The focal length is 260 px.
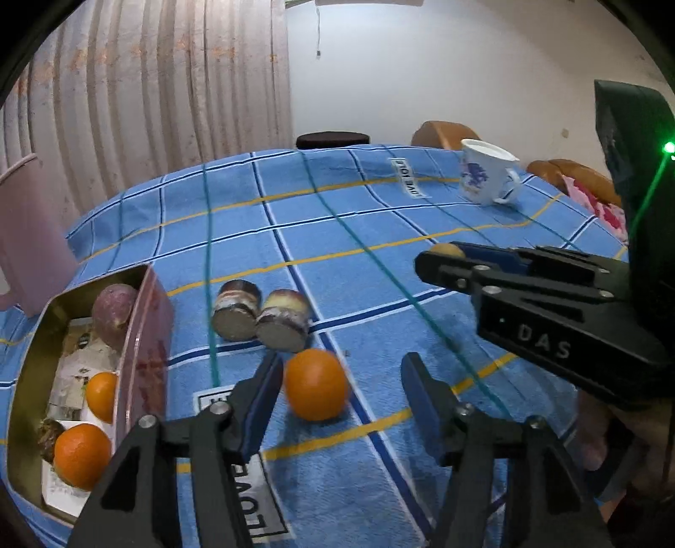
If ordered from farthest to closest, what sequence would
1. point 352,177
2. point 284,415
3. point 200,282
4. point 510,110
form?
point 510,110 > point 352,177 > point 200,282 > point 284,415

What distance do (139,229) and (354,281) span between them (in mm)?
331

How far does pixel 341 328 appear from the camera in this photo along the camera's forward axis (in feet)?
0.597

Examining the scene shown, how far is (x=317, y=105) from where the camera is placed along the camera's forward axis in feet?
6.723

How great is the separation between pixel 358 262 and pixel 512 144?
2765mm

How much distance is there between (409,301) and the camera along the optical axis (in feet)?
0.664

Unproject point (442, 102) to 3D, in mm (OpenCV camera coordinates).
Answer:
(950, -1742, 1797)

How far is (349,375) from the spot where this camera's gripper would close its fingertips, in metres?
0.030

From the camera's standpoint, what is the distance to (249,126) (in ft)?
5.334

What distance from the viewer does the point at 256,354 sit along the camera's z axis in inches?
6.46

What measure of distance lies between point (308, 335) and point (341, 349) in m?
0.025

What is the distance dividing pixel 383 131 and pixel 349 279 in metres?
2.478

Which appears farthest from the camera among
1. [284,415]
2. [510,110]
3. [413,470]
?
[510,110]

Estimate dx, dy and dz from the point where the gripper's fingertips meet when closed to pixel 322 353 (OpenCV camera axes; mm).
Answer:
(-9, 0, 8)

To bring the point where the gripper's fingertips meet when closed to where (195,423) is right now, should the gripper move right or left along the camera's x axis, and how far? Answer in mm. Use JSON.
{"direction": "left", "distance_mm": 45}

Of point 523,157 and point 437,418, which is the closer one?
point 437,418

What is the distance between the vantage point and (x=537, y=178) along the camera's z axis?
37.0cm

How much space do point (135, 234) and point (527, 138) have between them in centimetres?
302.7

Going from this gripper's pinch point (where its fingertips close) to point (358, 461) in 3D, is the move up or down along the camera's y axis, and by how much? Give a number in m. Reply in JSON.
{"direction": "down", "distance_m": 0.054}

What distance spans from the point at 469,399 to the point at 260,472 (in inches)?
5.03

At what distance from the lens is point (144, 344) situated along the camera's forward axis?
0.419 feet

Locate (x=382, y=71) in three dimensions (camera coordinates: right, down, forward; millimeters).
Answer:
(384, -2008, 1725)

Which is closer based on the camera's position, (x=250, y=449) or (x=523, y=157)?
(x=250, y=449)

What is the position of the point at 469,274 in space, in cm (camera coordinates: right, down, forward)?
(6.2, -0.8, 11.4)

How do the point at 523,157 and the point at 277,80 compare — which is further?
the point at 523,157

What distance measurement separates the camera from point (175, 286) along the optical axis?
0.214 metres

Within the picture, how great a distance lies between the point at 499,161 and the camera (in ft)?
1.030
